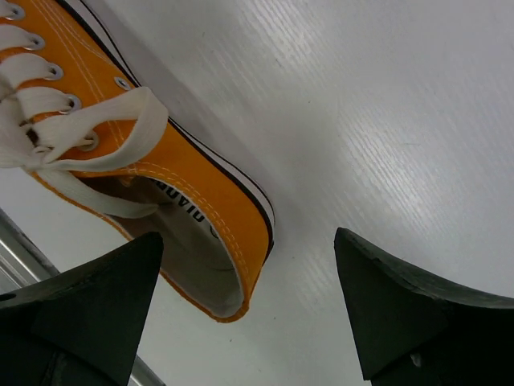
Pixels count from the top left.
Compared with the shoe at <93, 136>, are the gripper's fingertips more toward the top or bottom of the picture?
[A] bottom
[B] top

[A] bottom

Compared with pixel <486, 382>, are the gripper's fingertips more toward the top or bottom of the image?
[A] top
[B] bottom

[A] top

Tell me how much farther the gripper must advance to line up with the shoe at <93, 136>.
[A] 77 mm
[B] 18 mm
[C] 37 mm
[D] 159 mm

[B] 18 mm

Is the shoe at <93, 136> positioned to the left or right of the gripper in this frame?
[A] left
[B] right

[A] left

